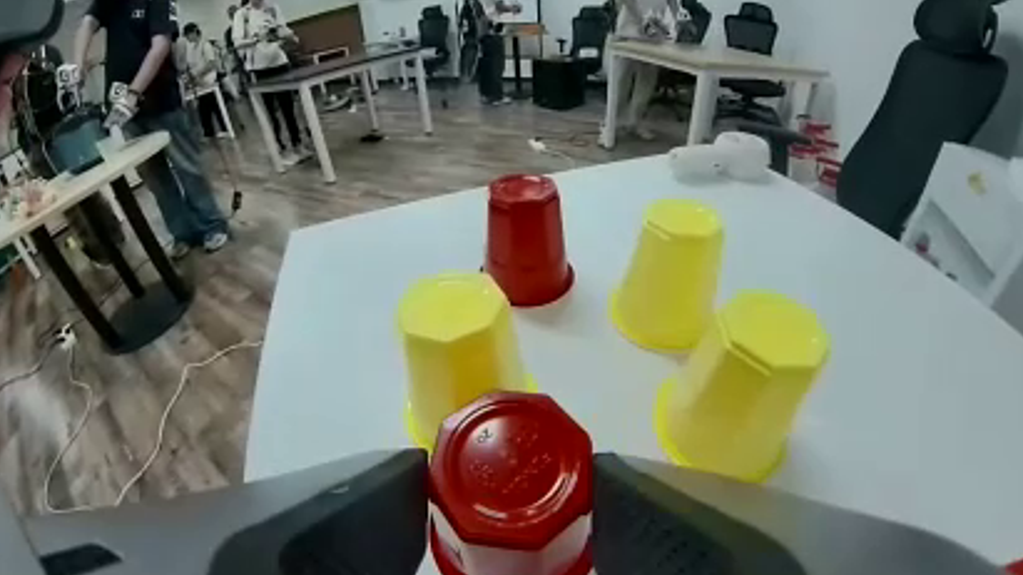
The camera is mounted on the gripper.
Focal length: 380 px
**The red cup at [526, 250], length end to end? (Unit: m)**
0.089 metres.

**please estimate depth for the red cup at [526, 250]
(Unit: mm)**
246 millimetres.

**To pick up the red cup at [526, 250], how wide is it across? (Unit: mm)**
52 millimetres.

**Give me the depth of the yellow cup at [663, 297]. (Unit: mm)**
212 millimetres.

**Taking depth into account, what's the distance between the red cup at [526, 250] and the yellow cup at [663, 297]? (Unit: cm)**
9.1 centimetres.

